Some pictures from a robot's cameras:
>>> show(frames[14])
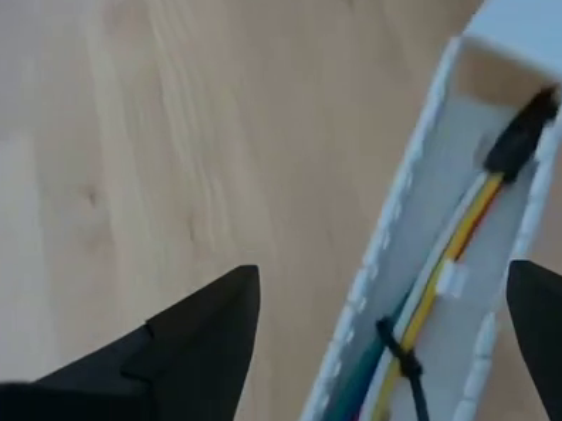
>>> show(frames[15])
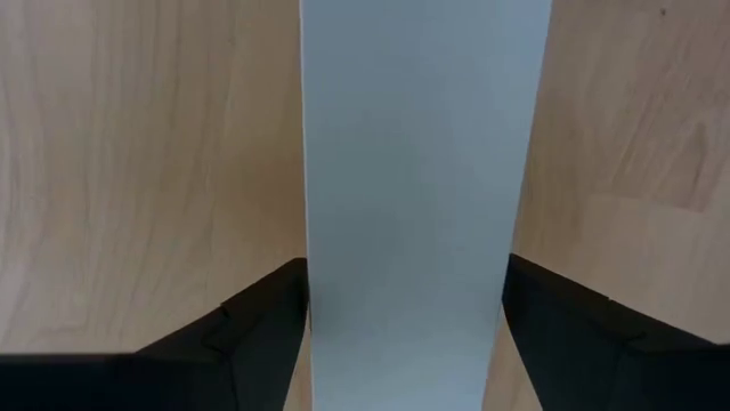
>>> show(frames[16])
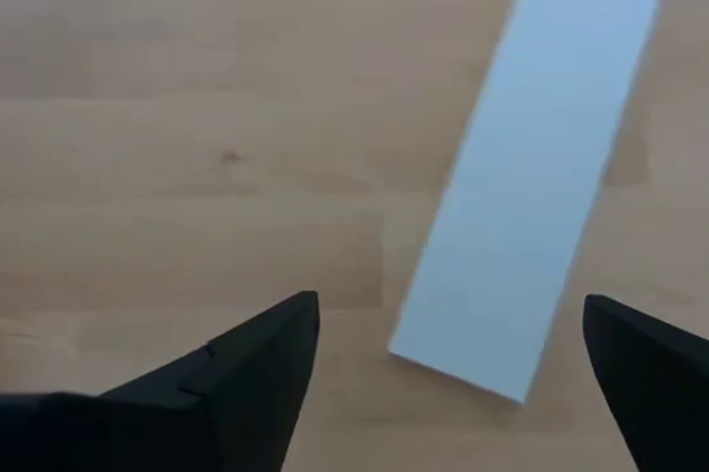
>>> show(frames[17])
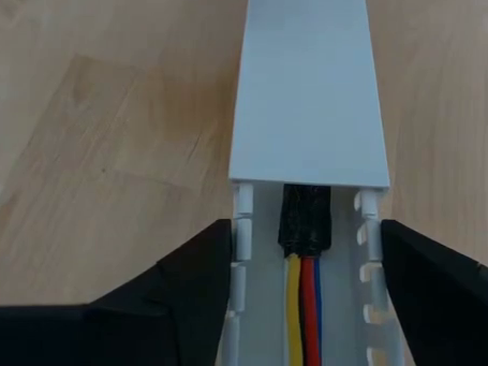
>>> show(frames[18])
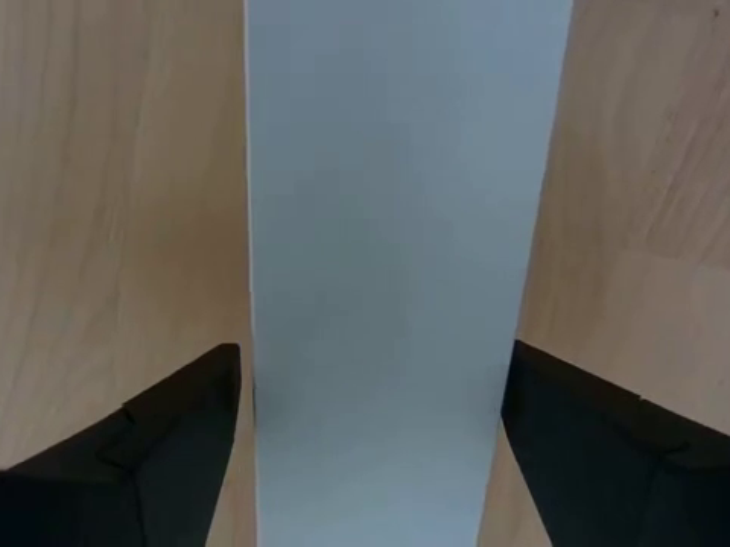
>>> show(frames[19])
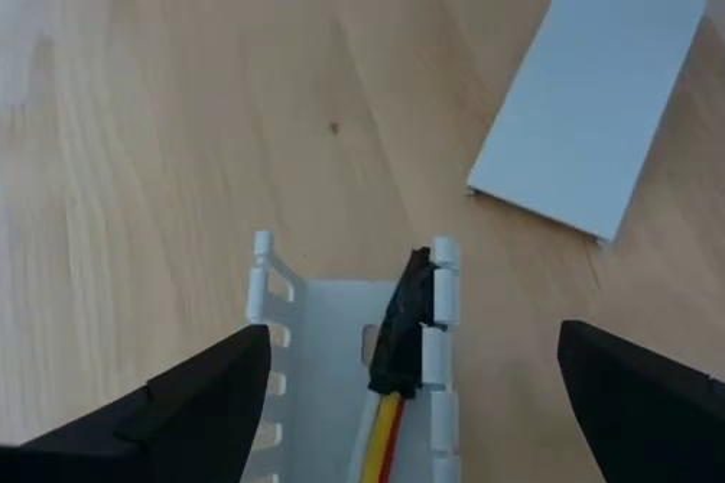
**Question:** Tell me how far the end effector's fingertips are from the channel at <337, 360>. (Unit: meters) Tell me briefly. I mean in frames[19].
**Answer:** Around 0.051 m to the channel at <337, 360>.

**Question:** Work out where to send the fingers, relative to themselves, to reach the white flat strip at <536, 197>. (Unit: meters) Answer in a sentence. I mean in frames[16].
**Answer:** Shift 0.040 m right, 0.013 m up and 0.063 m forward.

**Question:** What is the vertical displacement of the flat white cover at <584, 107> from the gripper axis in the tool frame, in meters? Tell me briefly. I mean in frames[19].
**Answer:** Approximately 0.052 m up.

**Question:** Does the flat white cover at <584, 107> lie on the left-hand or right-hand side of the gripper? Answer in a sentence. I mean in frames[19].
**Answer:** That's right.

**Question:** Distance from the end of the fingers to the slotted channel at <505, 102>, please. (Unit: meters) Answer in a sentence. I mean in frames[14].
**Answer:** The slotted channel at <505, 102> is 0.137 m away.

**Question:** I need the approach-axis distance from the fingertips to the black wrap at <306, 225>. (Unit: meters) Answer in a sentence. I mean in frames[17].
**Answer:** I'd say 0.015 m.

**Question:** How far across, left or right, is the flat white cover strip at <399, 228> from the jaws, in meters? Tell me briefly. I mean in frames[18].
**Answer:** Roughly 0.003 m right.

